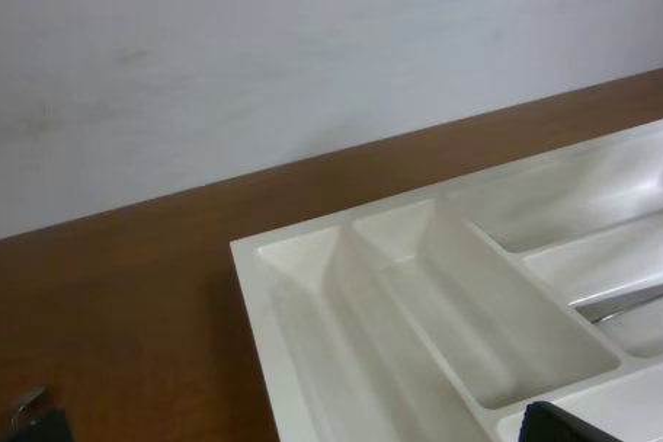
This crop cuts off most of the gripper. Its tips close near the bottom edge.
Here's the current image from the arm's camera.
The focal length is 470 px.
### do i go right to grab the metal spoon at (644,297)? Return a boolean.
True

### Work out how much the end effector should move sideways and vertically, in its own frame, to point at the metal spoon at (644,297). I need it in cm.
23.4 to the right, 8.8 down

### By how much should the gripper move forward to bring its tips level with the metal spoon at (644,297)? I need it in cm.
20.4

